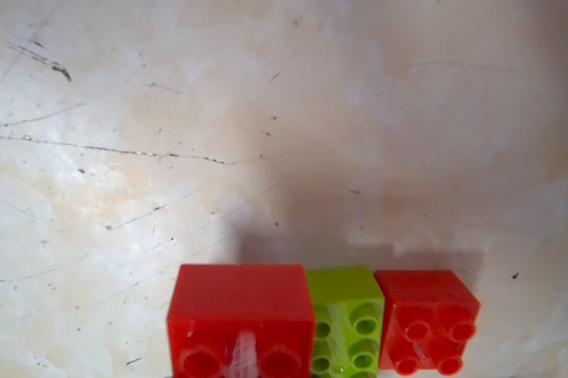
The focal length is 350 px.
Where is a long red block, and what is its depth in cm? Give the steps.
Position in the image: (241, 318)
Edges: (173, 369), (308, 369)
Span in pixels = 308 − 173 = 135 px
Actual span ≈ 3.0 cm
Distance from the camera = focal length × actual span ÷ span in pixels = 350 × 3.0 ÷ 135 = 7.8 cm
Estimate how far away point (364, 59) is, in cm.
10.5
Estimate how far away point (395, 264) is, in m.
0.14
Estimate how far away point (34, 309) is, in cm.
14.6
